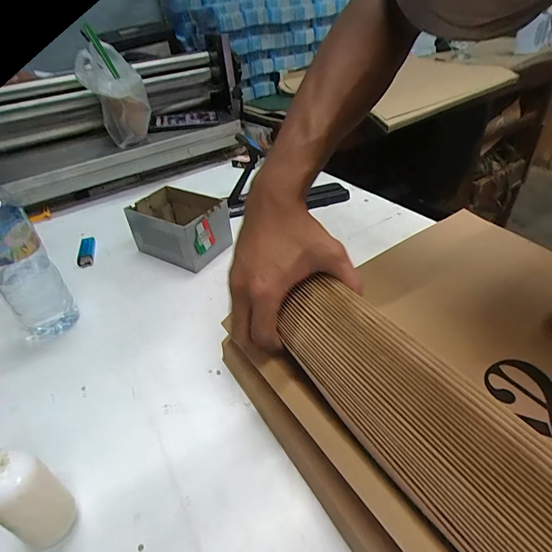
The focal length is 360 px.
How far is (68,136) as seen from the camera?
2.562 feet

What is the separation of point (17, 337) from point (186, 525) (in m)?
0.350

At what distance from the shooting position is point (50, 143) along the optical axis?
0.768 meters

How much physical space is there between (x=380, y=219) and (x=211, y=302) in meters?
0.339

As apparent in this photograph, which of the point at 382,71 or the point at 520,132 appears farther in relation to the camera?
the point at 520,132

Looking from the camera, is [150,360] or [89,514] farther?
[150,360]

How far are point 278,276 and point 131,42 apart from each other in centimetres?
110.2

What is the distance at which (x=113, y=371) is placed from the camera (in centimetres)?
43.5

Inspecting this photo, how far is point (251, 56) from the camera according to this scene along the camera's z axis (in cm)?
102.0

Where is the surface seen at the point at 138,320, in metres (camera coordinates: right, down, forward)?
(-0.190, 0.061, 0.503)

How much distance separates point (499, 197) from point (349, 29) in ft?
4.560

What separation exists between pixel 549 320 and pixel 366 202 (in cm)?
39.3

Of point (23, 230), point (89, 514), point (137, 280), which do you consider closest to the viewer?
point (89, 514)

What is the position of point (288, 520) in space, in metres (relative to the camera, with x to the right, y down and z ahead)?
(0.010, 0.199, 0.297)

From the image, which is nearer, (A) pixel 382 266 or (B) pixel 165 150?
(A) pixel 382 266

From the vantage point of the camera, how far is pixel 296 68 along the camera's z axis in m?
1.100

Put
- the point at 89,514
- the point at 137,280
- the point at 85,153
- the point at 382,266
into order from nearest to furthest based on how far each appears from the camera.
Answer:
the point at 89,514, the point at 382,266, the point at 137,280, the point at 85,153

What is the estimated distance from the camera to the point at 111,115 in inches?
29.97

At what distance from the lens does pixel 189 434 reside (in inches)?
14.36

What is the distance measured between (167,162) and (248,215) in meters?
0.607

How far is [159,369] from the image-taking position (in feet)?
1.431

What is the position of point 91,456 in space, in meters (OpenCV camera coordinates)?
(-0.180, 0.176, 0.355)

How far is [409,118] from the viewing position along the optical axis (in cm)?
86.2
